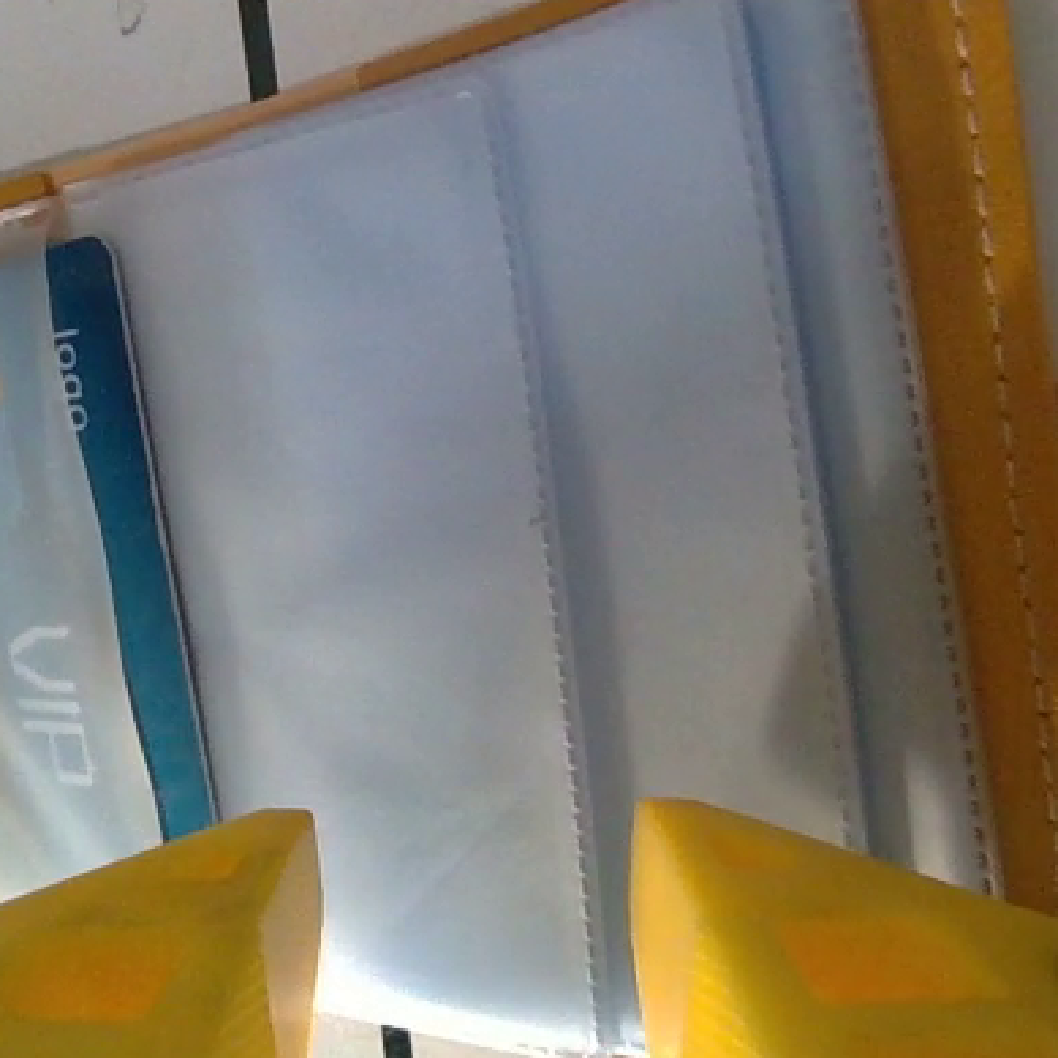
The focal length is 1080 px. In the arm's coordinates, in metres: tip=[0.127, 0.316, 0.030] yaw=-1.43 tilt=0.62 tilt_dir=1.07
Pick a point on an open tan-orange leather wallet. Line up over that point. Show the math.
Open tan-orange leather wallet: at (667, 406)
Where the gripper would land: (536, 812)
Error right in the picture ≈ 0.014 m
Error up in the picture ≈ 0.039 m
Picture right, in the arm's axes = (cos(yaw), sin(yaw)) = (cos(-1.43), sin(-1.43)) = (0.140, -0.990)
Picture up, in the arm's axes = (-sin(yaw), cos(yaw)) = (0.990, 0.140)
Move = error right * picture right + error up * picture up = 0.014 * (0.140, -0.990) + 0.039 * (0.990, 0.140) = (0.041, -0.008) m
New position = tip + move = (0.127, 0.316) + (0.041, -0.008) = (0.168, 0.308) m
Distance to move = sqrt(0.041^2 + (-0.008)^2) = 0.042 m
Lined up to begin with (within 0.02 m)? 0.042 >= 0.02, so no
